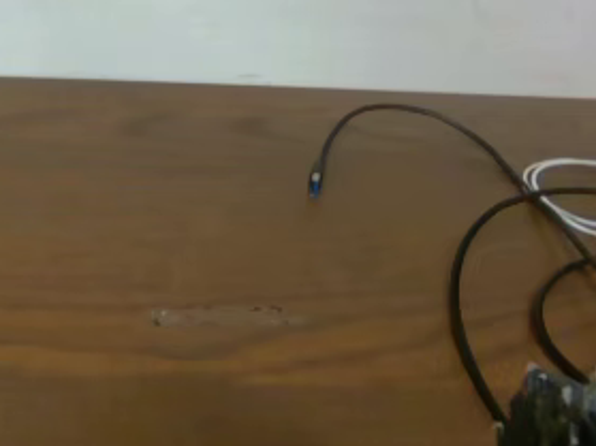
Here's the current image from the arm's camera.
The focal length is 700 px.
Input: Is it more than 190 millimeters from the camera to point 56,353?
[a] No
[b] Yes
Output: [b]
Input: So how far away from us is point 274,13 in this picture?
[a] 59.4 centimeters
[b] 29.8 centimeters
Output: [a]
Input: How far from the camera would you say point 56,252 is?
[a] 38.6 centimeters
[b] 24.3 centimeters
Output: [a]
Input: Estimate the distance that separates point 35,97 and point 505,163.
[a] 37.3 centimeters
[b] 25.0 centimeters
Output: [a]
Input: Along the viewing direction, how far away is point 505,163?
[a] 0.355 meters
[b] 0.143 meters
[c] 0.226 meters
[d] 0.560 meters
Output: [d]
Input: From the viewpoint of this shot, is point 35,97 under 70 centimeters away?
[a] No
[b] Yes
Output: [b]
